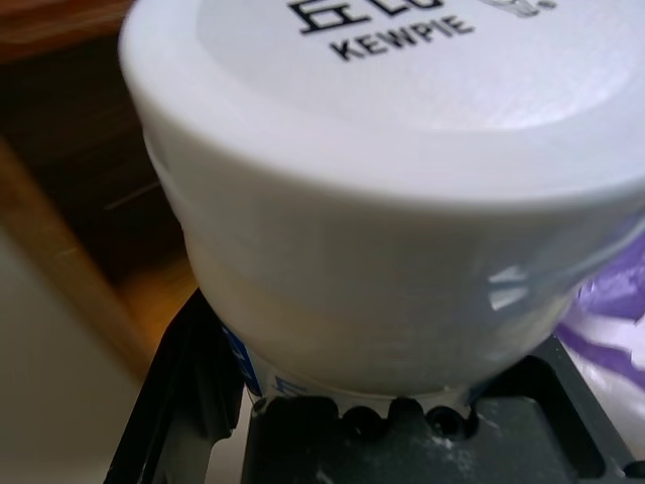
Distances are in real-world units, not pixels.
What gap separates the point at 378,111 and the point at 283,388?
0.047 metres

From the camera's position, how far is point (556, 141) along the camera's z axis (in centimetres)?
4.6

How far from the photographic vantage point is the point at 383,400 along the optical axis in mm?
65

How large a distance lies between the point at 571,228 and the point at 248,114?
41mm

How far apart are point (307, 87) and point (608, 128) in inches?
1.48

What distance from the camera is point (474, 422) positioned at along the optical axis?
59 mm

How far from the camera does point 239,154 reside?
0.148 feet

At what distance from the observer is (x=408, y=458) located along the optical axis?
2.16 inches

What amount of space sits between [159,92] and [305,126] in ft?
0.066

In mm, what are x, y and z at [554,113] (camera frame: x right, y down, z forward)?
(29, -16, 48)

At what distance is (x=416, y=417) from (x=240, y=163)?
4.5 cm

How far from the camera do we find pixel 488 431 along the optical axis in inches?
2.25

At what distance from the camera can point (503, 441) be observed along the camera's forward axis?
0.056 metres

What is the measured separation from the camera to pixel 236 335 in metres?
0.064

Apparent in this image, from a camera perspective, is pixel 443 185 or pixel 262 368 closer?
pixel 443 185

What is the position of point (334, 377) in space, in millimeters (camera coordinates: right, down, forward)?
(2, 21, 62)

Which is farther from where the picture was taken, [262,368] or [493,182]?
[262,368]

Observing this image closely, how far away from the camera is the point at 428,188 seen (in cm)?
4.2

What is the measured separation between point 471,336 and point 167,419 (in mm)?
49

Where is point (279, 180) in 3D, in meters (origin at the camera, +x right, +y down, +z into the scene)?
(-0.005, -0.007, 0.044)
